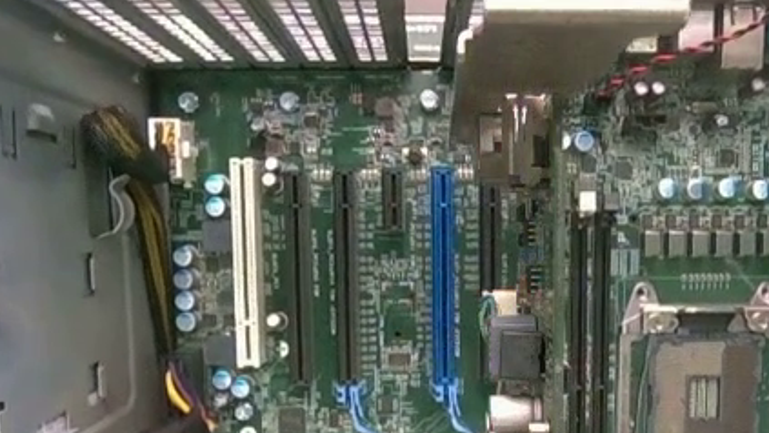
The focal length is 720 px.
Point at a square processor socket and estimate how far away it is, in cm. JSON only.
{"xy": [702, 399], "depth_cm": 31.8}
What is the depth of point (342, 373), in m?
0.306
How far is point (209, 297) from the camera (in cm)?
30.4
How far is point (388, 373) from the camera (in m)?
0.311
